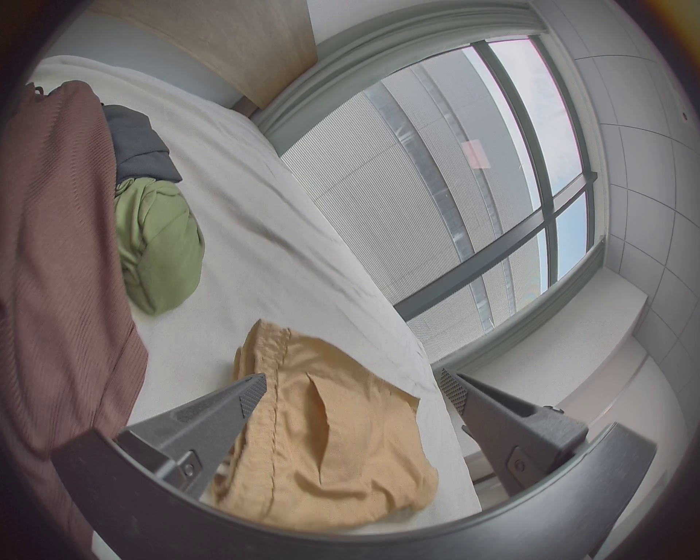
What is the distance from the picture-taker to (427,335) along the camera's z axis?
1.526 m

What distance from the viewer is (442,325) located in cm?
148.0

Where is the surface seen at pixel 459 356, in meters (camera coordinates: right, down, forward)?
(1.043, 0.723, 1.560)

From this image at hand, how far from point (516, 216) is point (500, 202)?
235 mm

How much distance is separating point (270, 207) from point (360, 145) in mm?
836

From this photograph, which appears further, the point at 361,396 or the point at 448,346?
the point at 448,346

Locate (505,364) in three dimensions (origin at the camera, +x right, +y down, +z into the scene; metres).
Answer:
(1.569, 0.840, 1.460)

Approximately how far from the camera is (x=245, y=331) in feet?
0.640

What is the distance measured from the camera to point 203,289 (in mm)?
171

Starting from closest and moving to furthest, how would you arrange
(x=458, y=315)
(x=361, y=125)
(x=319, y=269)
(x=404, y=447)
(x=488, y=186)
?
(x=404, y=447) → (x=319, y=269) → (x=361, y=125) → (x=488, y=186) → (x=458, y=315)

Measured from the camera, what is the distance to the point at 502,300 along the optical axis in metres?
1.410

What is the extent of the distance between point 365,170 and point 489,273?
1.208 meters

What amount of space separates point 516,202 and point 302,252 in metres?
1.656

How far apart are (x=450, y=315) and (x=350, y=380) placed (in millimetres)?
1448

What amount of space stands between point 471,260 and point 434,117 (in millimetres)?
1028

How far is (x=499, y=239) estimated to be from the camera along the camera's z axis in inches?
48.16

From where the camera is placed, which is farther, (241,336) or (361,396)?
(361,396)

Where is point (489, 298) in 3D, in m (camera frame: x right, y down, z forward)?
(1.198, 0.152, 1.385)

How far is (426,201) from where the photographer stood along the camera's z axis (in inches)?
43.36

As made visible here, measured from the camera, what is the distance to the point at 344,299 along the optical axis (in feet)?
1.680

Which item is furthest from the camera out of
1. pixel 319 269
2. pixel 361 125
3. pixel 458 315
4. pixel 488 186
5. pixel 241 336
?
pixel 458 315

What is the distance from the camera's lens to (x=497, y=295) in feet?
4.529
